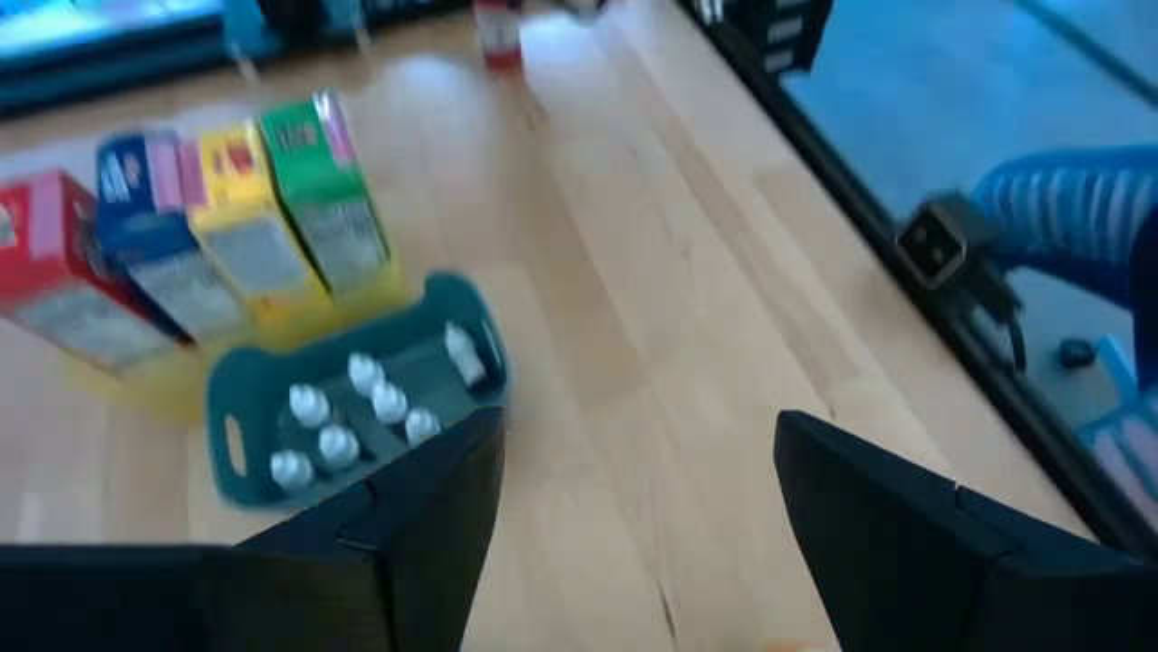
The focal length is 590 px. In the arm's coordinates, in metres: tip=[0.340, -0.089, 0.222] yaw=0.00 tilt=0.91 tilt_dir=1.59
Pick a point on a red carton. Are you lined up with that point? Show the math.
Red carton: at (62, 297)
Going straight down, the gripper lands at: (620, 605)
Gap right in the image: about -0.268 m
Gap up in the image: about 0.123 m
Image right, in the arm's axes = (cos(yaw), sin(yaw)) = (cos(0.00), sin(0.00)) = (1.000, 0.000)
Image up, in the arm's axes = (-sin(yaw), cos(yaw)) = (0.000, 1.000)
Move = gap right * image right + gap up * image up = -0.268 * (1.000, 0.000) + 0.123 * (0.000, 1.000) = (-0.268, 0.123) m
Target = tip + move = (0.340, -0.089) + (-0.268, 0.123) = (0.072, 0.034) m
Length of the move = sqrt((-0.268)^2 + 0.123^2) = 0.295 m
Lined up (within 0.02 m)? 0.295 >= 0.02, so no
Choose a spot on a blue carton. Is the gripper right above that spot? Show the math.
Blue carton: at (151, 247)
Going straight down, the gripper lands at: (620, 605)
Gap right in the image: about -0.224 m
Gap up in the image: about 0.143 m
Image right, in the arm's axes = (cos(yaw), sin(yaw)) = (cos(0.00), sin(0.00)) = (1.000, 0.000)
Image up, in the arm's axes = (-sin(yaw), cos(yaw)) = (0.000, 1.000)
Move = gap right * image right + gap up * image up = -0.224 * (1.000, 0.000) + 0.143 * (0.000, 1.000) = (-0.224, 0.143) m
Target = tip + move = (0.340, -0.089) + (-0.224, 0.143) = (0.116, 0.054) m
Length of the move = sqrt((-0.224)^2 + 0.143^2) = 0.266 m
Lined up (within 0.02 m)? 0.266 >= 0.02, so no
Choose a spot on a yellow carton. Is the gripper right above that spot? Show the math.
Yellow carton: at (239, 225)
Going straight down, the gripper lands at: (620, 605)
Gap right in the image: about -0.183 m
Gap up in the image: about 0.155 m
Image right, in the arm's axes = (cos(yaw), sin(yaw)) = (cos(0.00), sin(0.00)) = (1.000, 0.000)
Image up, in the arm's axes = (-sin(yaw), cos(yaw)) = (0.000, 1.000)
Move = gap right * image right + gap up * image up = -0.183 * (1.000, 0.000) + 0.155 * (0.000, 1.000) = (-0.183, 0.155) m
Target = tip + move = (0.340, -0.089) + (-0.183, 0.155) = (0.157, 0.066) m
Length of the move = sqrt((-0.183)^2 + 0.155^2) = 0.240 m
Lined up (within 0.02 m)? 0.240 >= 0.02, so no
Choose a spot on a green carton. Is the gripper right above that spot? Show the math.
Green carton: at (322, 192)
Going straight down, the gripper lands at: (620, 605)
Gap right in the image: about -0.145 m
Gap up in the image: about 0.175 m
Image right, in the arm's axes = (cos(yaw), sin(yaw)) = (cos(0.00), sin(0.00)) = (1.000, 0.000)
Image up, in the arm's axes = (-sin(yaw), cos(yaw)) = (0.000, 1.000)
Move = gap right * image right + gap up * image up = -0.145 * (1.000, 0.000) + 0.175 * (0.000, 1.000) = (-0.145, 0.175) m
Target = tip + move = (0.340, -0.089) + (-0.145, 0.175) = (0.195, 0.086) m
Length of the move = sqrt((-0.145)^2 + 0.175^2) = 0.227 m
Lined up (within 0.02 m)? 0.227 >= 0.02, so no
